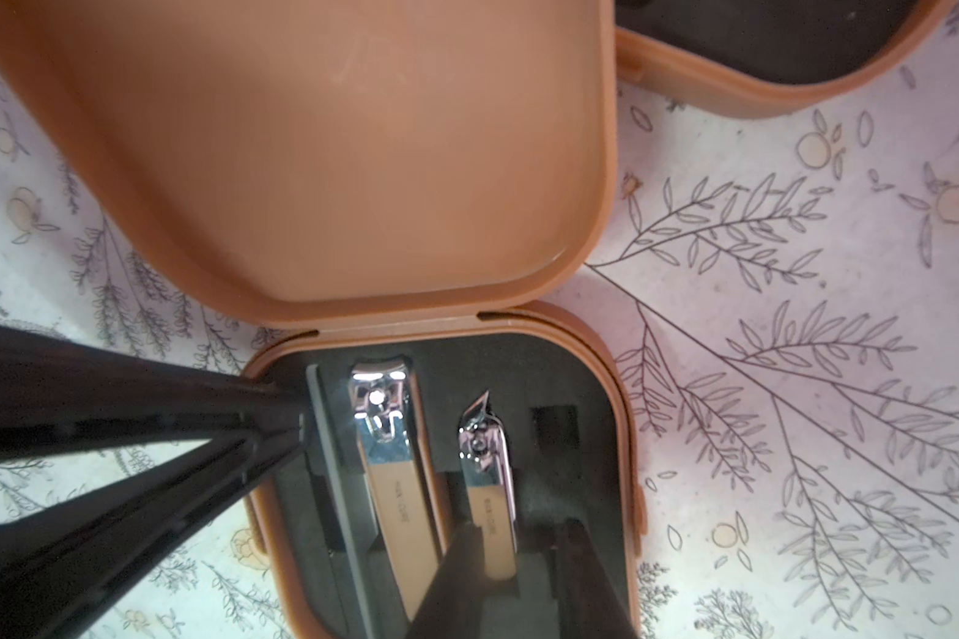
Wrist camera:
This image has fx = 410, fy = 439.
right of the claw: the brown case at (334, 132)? no
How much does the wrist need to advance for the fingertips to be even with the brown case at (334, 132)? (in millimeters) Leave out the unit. 25
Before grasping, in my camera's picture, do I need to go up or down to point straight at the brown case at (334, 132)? up
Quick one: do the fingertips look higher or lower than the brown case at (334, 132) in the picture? lower
